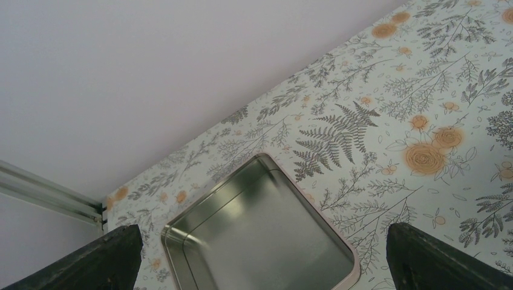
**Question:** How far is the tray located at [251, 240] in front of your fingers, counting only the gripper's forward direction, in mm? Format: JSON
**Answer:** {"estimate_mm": 190}

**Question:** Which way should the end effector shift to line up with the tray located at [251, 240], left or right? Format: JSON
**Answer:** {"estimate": "left"}

